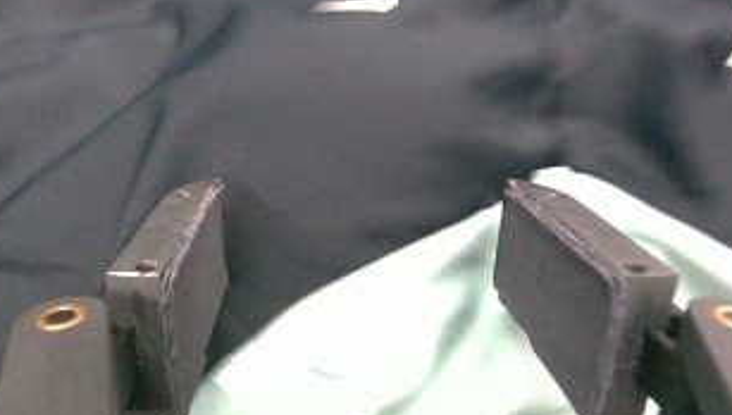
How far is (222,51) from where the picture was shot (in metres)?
0.145

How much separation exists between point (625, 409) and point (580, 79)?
0.098 m

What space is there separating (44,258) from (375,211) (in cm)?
7.8

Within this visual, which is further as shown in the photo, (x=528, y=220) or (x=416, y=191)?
(x=416, y=191)

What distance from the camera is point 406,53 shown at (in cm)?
14.3

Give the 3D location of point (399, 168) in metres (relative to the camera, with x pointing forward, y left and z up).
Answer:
(0.127, -0.008, 0.010)

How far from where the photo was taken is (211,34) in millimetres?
149

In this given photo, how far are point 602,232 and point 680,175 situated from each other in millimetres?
72

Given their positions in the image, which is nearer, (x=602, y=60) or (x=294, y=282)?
(x=294, y=282)

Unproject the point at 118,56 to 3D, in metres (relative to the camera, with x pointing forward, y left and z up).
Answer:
(0.142, 0.072, 0.044)

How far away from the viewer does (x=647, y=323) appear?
0.072 m

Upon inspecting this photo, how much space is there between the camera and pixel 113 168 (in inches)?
4.89

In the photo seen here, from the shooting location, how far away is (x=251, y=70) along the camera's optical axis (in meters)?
0.140

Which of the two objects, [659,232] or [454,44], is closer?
[659,232]

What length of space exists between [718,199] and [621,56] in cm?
4.5

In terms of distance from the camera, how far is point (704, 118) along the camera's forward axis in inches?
5.59

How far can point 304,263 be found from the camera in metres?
0.118
